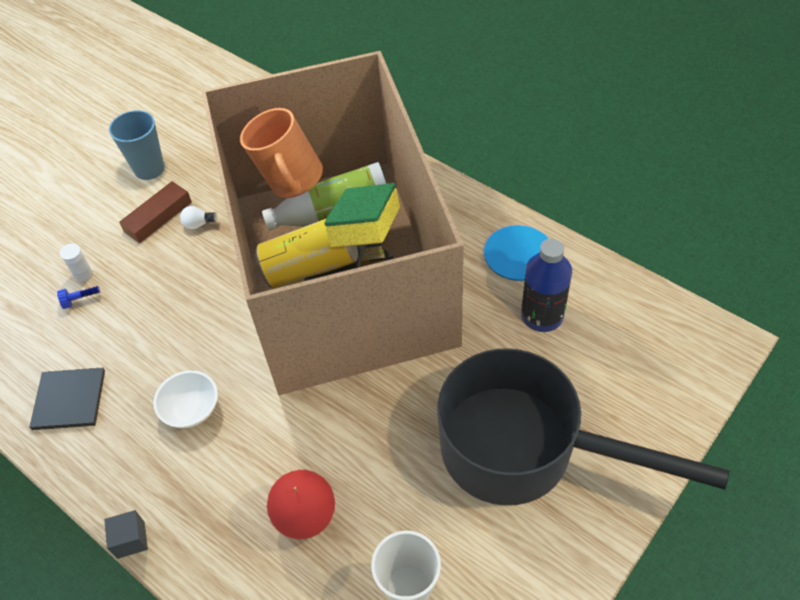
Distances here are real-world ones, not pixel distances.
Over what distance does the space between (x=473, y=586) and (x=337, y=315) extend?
356 millimetres

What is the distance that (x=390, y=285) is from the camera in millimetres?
1009

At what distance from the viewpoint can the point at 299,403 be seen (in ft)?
3.69

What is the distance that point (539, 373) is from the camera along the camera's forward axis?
3.485ft

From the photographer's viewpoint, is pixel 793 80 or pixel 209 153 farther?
pixel 793 80

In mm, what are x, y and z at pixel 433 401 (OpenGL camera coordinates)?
(45, -135, -1116)

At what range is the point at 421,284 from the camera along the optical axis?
3.362 ft

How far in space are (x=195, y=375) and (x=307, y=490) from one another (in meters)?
0.26

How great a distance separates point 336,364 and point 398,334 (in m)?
0.09

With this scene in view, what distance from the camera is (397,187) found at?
1.33m

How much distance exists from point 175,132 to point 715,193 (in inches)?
59.00

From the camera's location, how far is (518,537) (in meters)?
1.00

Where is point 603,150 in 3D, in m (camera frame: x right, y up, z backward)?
(0.581, 0.427, -2.401)

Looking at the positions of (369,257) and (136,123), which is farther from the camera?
(136,123)

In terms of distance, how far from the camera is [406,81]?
2.62 meters

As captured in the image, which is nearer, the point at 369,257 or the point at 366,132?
the point at 369,257

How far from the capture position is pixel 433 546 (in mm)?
922
